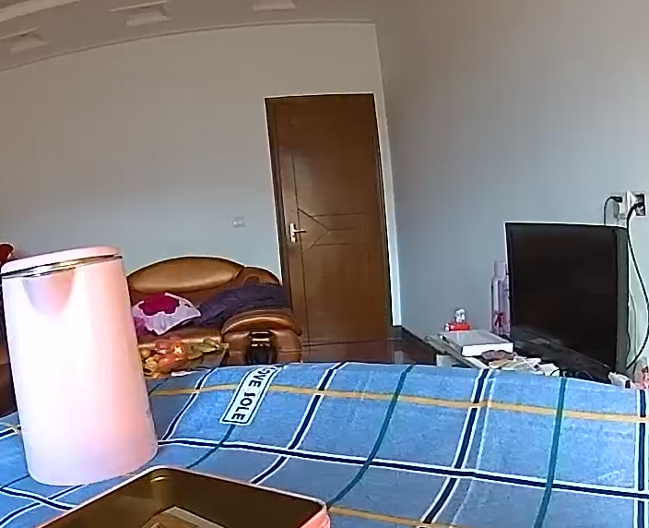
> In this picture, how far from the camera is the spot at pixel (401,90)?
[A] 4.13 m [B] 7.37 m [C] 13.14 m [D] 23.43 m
A
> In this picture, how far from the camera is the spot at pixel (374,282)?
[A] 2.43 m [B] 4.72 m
B
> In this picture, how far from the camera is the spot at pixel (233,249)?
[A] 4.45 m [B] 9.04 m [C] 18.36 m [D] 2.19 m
A
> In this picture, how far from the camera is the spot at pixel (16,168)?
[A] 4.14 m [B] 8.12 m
A
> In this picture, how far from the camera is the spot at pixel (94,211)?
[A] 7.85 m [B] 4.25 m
B
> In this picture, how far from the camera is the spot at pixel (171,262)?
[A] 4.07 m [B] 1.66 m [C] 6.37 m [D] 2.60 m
A
